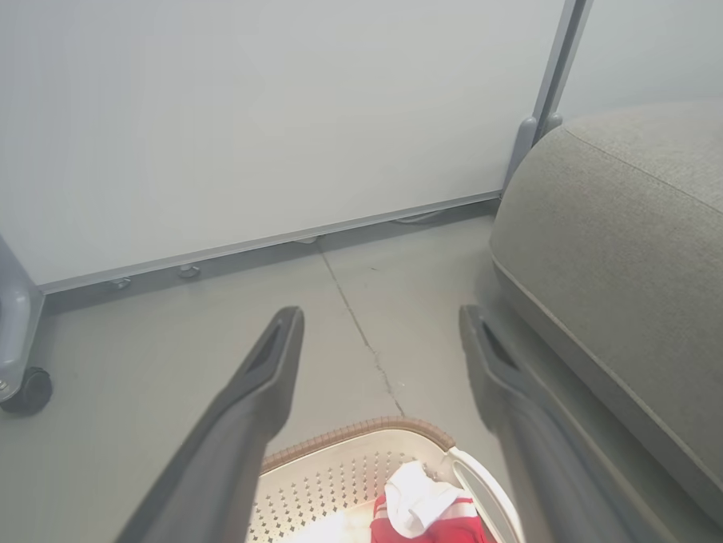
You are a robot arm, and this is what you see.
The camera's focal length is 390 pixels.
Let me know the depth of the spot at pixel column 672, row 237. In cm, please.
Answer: 36.2 cm.
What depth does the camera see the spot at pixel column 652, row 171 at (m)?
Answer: 0.392 m.
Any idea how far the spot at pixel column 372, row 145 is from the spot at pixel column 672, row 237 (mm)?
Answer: 477 mm.
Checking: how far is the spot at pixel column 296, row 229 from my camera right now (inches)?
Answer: 29.3 in.
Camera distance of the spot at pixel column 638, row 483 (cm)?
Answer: 46.3 cm.
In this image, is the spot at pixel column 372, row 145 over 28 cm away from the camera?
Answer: Yes.
